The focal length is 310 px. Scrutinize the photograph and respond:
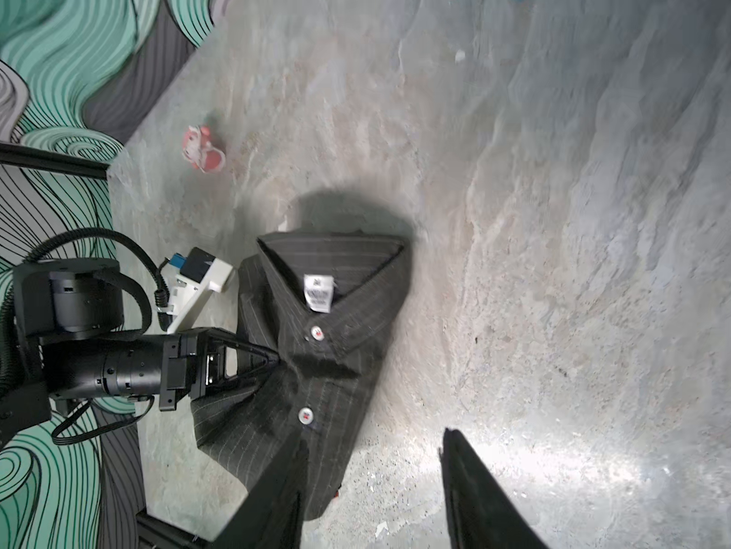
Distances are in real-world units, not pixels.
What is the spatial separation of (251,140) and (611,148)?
0.381 meters

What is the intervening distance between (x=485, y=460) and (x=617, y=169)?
0.706 feet

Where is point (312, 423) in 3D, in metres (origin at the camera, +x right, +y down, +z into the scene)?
(-0.044, 0.117, 0.260)

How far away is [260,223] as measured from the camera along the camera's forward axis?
1.295ft

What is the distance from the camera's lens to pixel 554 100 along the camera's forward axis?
20.8 centimetres

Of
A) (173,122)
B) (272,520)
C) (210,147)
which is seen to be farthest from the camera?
(173,122)

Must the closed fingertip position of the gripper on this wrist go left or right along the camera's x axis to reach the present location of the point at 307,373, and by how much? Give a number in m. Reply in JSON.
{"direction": "left", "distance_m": 0.049}

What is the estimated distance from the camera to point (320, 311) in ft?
0.837

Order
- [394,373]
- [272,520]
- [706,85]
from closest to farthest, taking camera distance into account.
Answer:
[272,520]
[706,85]
[394,373]

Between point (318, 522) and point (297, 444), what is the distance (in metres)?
0.344

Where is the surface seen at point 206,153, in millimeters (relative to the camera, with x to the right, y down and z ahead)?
(-214, -152, 416)

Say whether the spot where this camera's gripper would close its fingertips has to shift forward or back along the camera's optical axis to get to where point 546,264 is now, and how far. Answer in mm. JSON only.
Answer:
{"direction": "forward", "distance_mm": 119}

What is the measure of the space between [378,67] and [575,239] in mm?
222

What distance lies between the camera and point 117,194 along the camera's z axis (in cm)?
68.2

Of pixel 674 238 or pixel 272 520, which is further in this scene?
pixel 674 238

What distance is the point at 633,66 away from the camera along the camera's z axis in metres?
0.184

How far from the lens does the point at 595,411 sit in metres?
0.200

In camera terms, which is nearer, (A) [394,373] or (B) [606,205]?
(B) [606,205]

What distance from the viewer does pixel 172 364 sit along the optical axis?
28.6cm

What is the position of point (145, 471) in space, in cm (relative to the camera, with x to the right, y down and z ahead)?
(-43.8, 36.8, 62.6)

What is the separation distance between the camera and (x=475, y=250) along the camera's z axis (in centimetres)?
24.1

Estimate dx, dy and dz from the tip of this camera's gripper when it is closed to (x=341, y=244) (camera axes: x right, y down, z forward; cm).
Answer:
(-1.9, -7.2, 15.4)

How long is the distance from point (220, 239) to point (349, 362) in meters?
0.296

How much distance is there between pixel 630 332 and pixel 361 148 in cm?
25.1

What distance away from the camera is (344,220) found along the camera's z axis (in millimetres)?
316

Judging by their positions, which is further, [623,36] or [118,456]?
[118,456]

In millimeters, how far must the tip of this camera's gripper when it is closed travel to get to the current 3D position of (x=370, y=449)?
239
